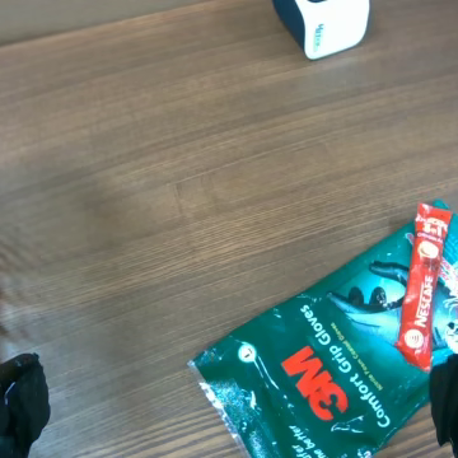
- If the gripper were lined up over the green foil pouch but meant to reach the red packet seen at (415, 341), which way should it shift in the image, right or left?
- Right
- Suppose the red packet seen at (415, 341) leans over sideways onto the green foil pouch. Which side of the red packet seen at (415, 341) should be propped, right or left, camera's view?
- Left
